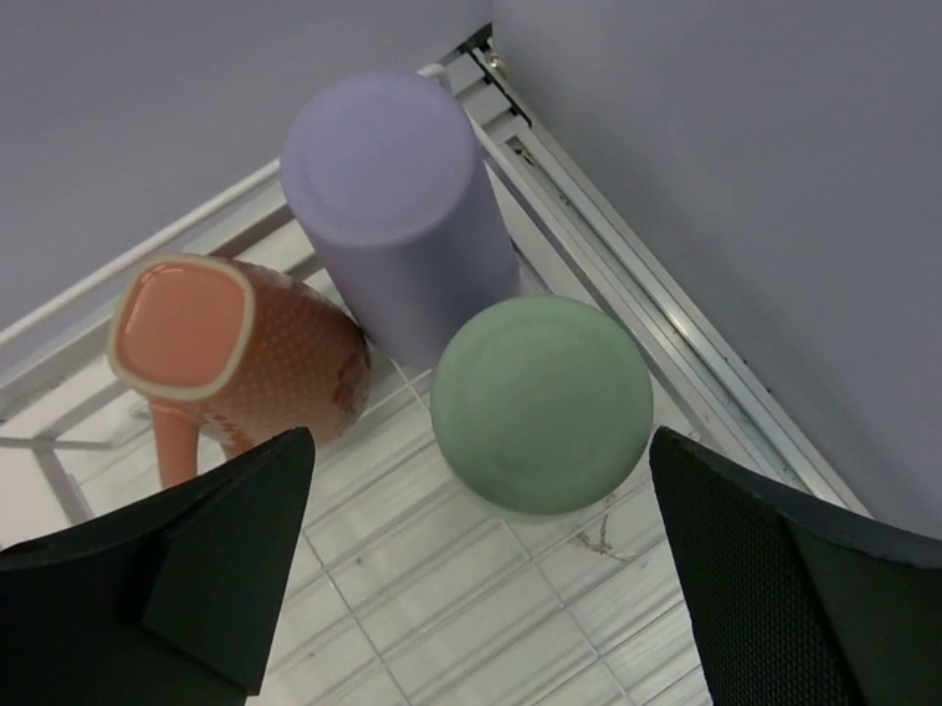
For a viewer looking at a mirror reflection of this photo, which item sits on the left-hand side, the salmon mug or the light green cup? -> the light green cup
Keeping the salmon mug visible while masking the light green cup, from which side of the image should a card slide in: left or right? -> right
